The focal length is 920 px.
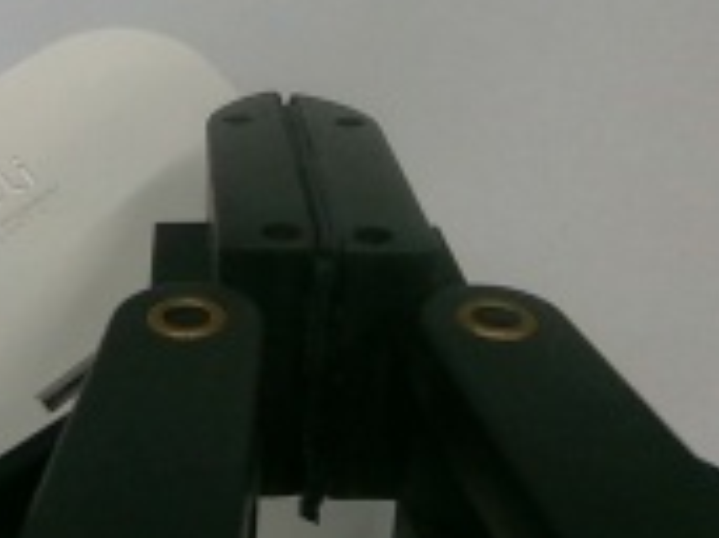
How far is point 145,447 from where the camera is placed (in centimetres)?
6.2

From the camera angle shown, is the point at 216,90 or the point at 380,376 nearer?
the point at 380,376

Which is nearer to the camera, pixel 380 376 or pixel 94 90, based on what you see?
pixel 380 376

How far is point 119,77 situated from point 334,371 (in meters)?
0.056

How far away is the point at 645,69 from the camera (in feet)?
0.550

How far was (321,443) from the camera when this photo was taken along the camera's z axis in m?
0.088

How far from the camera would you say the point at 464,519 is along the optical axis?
0.247ft

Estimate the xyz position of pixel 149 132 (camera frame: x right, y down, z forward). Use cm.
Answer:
(-2.8, -1.8, 11.7)

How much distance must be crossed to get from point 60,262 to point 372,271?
4.4 cm

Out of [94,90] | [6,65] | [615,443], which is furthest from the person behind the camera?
[6,65]

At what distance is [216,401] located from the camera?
67 millimetres

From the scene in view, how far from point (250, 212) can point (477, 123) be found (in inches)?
3.11

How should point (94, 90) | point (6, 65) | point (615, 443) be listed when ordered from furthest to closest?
point (6, 65) → point (94, 90) → point (615, 443)

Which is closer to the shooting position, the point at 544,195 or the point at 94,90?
the point at 94,90

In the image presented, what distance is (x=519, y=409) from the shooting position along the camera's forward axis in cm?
7.0

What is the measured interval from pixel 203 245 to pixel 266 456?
0.076 ft

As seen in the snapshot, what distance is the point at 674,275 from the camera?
15.3cm

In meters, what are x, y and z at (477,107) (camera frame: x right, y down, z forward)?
(0.019, -0.028, 0.160)

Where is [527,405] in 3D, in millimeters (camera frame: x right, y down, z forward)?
(12, 10, 71)

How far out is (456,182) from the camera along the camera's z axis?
154 mm

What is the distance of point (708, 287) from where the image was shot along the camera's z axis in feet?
0.502
